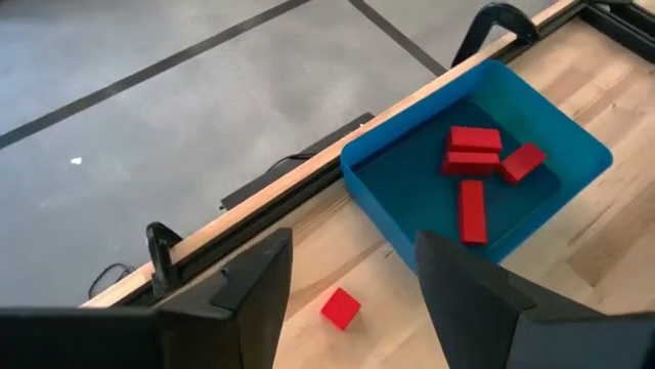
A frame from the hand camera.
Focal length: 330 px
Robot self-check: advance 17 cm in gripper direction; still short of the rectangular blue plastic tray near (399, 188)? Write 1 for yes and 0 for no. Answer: 1
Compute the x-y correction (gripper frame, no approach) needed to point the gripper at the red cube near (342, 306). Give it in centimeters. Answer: The alignment correction needed for the red cube near (342, 306) in the tool frame is 0.2 cm right and 16.2 cm down.
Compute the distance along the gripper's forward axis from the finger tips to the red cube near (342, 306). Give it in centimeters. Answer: Something like 16.5 cm.
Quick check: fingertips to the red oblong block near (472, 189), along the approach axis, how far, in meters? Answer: Estimated 0.270 m.
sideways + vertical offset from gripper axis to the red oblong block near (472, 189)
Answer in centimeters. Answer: Aligning the claw with the red oblong block near (472, 189) in gripper coordinates takes 15.7 cm right and 8.0 cm down.
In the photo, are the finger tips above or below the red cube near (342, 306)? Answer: The finger tips appear above the red cube near (342, 306) in the photo.
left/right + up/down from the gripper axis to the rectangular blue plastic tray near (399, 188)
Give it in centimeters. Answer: Move the gripper 7.4 cm right and 8.4 cm down.
